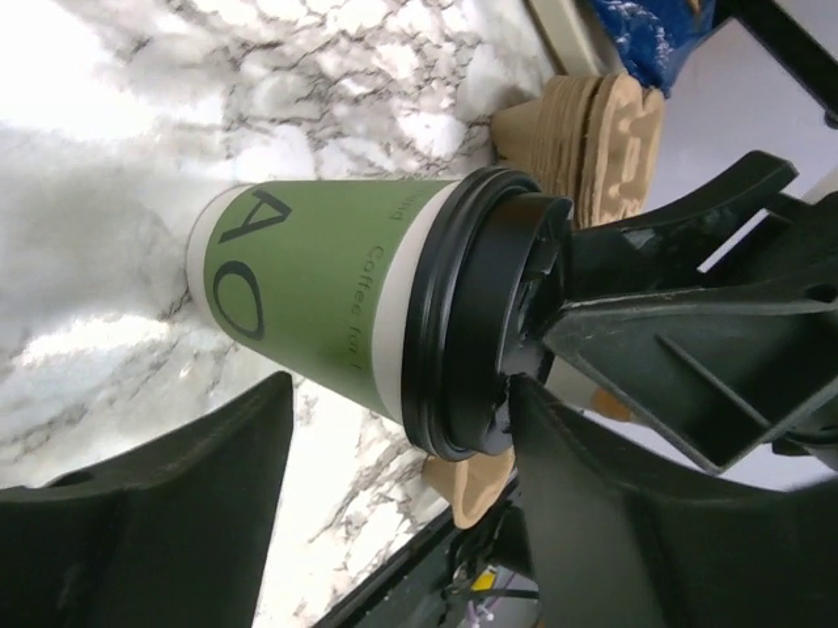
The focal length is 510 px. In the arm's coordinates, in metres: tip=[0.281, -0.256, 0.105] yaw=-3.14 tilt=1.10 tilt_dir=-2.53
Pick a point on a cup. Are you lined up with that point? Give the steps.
Cup: at (316, 295)
Where the gripper would land if it went straight down: (277, 349)
Offset right in the image ≈ -0.012 m (measured parallel to the ground, though from here the point appears right of the landing spot)
Offset up in the image ≈ 0.027 m
Image right, in the arm's axes = (cos(yaw), sin(yaw)) = (cos(-3.14), sin(-3.14)) = (-1.000, -0.002)
Image up, in the arm's axes = (-sin(yaw), cos(yaw)) = (0.002, -1.000)
Move = offset right × image right + offset up × image up = -0.012 × (-1.000, -0.002) + 0.027 × (0.002, -1.000) = (0.012, -0.027) m
Goal = tip + move = (0.281, -0.256) + (0.012, -0.027) = (0.293, -0.283) m
Length of the move = √(0.012² + (-0.027)²) = 0.030 m
Lined up (within 0.02 m)? 0.030 ≥ 0.02, so no
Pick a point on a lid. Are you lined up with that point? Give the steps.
Lid: at (458, 329)
Where the gripper would land if it went straight down: (277, 349)
Offset right in the image ≈ -0.007 m (measured parallel to the ground, though from here the point appears right of the landing spot)
Offset up in the image ≈ 0.024 m
Image right, in the arm's axes = (cos(yaw), sin(yaw)) = (cos(-3.14), sin(-3.14)) = (-1.000, -0.002)
Image up, in the arm's axes = (-sin(yaw), cos(yaw)) = (0.002, -1.000)
Move = offset right × image right + offset up × image up = -0.007 × (-1.000, -0.002) + 0.024 × (0.002, -1.000) = (0.007, -0.024) m
Goal = tip + move = (0.281, -0.256) + (0.007, -0.024) = (0.288, -0.280) m
Length of the move = √(0.007² + (-0.024)²) = 0.025 m
Lined up (within 0.02 m)? 0.025 ≥ 0.02, so no
